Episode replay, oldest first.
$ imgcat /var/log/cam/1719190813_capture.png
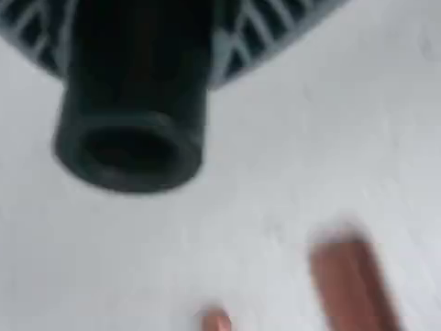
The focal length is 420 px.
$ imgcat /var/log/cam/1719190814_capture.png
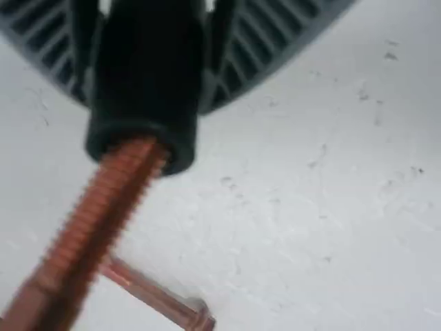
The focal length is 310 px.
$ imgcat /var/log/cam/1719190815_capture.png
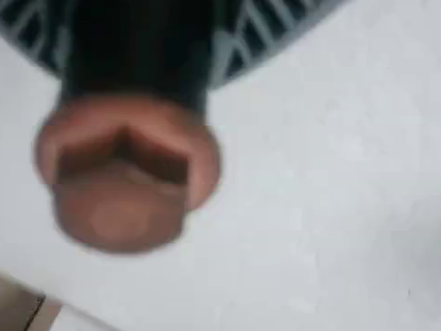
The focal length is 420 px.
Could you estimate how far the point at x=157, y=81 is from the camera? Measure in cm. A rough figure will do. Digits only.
11
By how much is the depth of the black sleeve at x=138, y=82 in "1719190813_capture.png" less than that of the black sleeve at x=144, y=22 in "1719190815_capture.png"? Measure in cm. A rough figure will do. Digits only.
5
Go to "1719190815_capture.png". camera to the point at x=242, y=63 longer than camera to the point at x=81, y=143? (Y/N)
Y.
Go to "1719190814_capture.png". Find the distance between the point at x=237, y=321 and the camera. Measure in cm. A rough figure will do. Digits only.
21
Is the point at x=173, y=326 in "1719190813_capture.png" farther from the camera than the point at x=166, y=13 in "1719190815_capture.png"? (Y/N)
Y.
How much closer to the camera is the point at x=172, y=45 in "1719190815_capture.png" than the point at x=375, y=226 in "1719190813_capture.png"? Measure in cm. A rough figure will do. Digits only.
12
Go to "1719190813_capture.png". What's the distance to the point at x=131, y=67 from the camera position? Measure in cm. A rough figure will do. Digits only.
6
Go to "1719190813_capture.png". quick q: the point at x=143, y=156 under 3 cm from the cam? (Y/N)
N.
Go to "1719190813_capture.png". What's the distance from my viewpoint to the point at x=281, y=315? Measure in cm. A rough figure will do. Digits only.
21
